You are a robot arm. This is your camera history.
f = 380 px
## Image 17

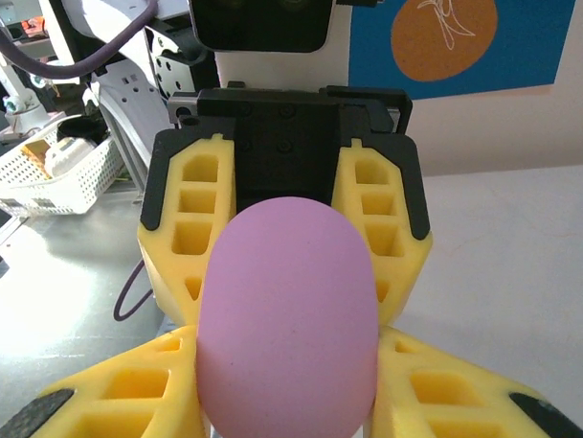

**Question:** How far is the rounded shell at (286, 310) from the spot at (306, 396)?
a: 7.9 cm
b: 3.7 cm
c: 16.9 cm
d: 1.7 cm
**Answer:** d: 1.7 cm

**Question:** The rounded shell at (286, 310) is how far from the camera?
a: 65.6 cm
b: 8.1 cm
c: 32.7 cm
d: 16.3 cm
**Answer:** b: 8.1 cm

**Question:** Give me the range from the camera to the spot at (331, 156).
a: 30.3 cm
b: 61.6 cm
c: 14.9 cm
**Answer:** c: 14.9 cm

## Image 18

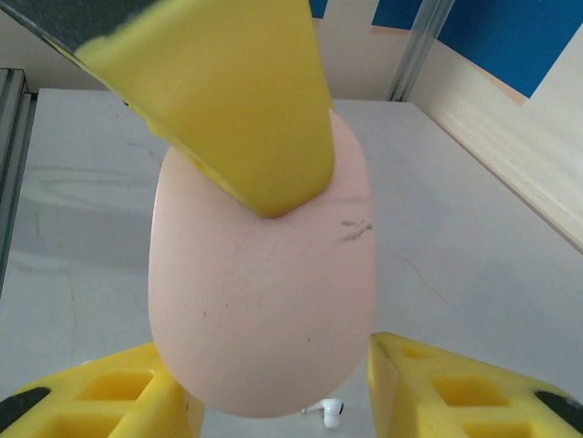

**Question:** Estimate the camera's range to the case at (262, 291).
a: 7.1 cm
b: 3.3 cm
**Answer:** a: 7.1 cm

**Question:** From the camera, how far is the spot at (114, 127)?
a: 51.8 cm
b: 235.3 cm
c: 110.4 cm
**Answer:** a: 51.8 cm

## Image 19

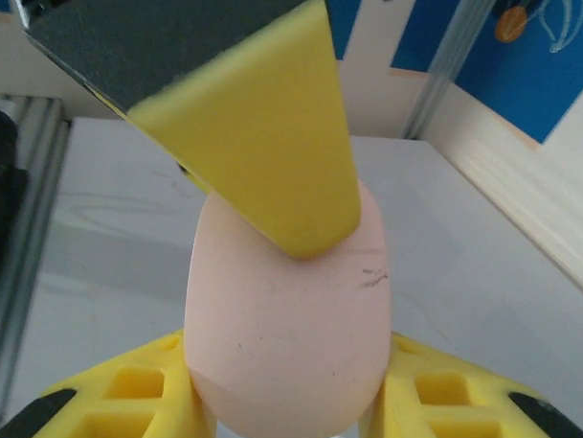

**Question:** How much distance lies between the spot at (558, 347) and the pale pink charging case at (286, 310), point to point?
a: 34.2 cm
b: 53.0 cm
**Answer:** b: 53.0 cm

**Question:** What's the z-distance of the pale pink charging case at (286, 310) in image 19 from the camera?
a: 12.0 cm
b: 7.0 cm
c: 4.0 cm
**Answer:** b: 7.0 cm

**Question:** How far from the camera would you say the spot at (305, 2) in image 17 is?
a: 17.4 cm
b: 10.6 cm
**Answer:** b: 10.6 cm

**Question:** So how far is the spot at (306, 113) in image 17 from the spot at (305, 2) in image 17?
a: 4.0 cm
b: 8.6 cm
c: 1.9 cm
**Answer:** a: 4.0 cm

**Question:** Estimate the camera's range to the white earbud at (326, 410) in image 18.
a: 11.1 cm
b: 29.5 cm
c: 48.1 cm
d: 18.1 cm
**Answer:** b: 29.5 cm

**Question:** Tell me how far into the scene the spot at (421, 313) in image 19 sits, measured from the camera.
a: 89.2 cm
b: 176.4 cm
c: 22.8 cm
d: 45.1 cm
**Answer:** d: 45.1 cm

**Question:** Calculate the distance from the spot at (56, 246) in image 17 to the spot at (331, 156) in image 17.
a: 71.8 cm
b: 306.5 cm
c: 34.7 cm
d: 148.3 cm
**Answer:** a: 71.8 cm

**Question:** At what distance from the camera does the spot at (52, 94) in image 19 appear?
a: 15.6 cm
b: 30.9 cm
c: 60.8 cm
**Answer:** c: 60.8 cm

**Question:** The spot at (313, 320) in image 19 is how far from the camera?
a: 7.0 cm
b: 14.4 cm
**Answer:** a: 7.0 cm

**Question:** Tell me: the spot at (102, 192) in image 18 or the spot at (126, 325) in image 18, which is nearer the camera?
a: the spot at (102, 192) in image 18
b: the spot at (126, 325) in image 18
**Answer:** b: the spot at (126, 325) in image 18

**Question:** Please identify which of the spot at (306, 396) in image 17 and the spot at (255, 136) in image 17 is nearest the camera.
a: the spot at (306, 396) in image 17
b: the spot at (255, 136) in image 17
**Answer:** a: the spot at (306, 396) in image 17

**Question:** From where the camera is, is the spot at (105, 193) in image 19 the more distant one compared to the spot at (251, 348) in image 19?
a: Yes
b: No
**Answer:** a: Yes

